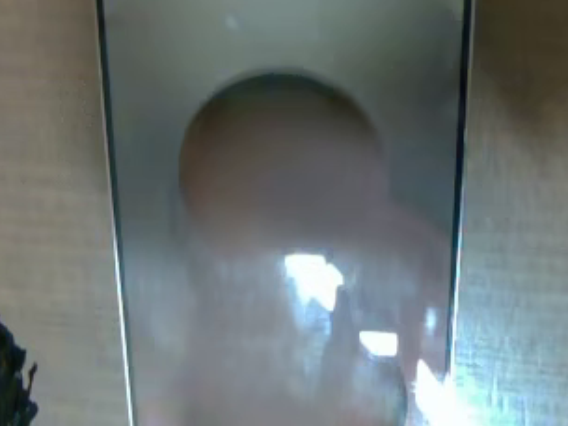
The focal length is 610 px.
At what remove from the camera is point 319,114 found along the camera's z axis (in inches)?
4.97

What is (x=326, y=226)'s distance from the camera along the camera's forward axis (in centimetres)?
13.5

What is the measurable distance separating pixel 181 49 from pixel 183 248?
45 mm

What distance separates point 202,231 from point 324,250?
28mm

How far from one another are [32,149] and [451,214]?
98 mm

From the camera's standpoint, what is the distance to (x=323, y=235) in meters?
0.14

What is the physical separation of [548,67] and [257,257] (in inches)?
3.03

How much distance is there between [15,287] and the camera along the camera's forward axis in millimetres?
157

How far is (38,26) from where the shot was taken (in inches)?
5.39

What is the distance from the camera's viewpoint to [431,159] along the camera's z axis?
0.415 feet

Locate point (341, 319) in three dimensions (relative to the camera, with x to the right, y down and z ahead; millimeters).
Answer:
(14, 24, 141)

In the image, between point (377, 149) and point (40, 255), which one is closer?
point (377, 149)

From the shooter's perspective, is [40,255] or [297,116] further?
[40,255]

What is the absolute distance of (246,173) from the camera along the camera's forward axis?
0.13 meters

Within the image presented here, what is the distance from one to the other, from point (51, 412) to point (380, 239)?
9.9 cm

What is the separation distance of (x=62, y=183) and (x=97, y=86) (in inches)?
0.99

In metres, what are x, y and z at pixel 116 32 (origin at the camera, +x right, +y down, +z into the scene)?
(-0.034, -0.037, 0.126)

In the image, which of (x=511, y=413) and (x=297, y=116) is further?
(x=511, y=413)

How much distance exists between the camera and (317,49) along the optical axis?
0.399 ft

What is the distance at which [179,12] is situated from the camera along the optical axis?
12.3 cm

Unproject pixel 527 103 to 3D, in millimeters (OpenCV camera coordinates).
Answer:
(54, -24, 128)
